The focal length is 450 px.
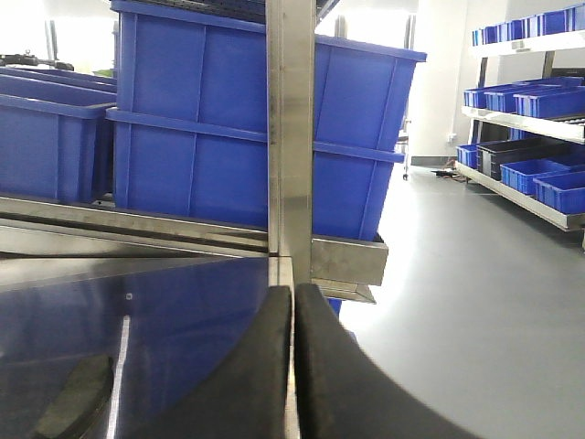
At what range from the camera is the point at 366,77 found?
69.6cm

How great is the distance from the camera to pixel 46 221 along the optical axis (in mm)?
694

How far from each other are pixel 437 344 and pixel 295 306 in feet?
5.973

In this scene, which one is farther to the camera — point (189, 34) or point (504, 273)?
point (504, 273)

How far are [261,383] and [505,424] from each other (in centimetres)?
159.4

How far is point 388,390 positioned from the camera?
71 millimetres

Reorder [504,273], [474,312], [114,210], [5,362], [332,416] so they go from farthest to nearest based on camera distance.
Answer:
[504,273] → [474,312] → [114,210] → [5,362] → [332,416]

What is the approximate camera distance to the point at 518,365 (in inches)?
64.89

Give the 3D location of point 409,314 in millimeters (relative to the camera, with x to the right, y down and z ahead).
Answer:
(496, 469, 1966)

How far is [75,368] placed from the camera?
1.284 feet

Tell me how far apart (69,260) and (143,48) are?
1.071 feet

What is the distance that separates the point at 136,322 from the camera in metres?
0.484

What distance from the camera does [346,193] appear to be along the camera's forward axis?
2.447 ft

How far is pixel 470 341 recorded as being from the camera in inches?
70.35

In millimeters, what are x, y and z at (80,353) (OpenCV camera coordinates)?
(-203, 140, 431)

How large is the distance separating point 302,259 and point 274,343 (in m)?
0.585

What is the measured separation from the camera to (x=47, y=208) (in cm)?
68.5

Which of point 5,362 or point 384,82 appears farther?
point 384,82

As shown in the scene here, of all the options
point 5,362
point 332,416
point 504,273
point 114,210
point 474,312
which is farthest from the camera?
point 504,273

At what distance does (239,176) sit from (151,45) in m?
0.232

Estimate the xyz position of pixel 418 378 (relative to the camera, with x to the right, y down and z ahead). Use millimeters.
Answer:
(427, 599, 1585)

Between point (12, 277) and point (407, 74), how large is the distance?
63.4cm

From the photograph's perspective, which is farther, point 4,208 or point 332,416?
point 4,208
